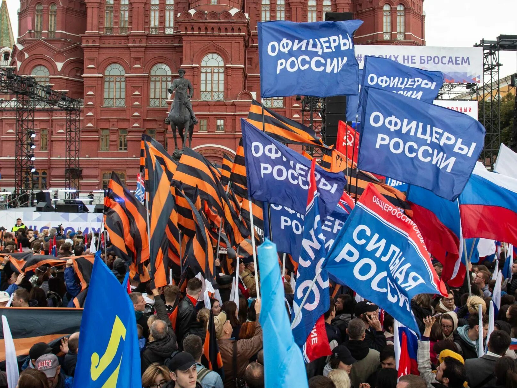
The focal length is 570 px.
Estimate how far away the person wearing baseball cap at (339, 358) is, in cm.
486.7
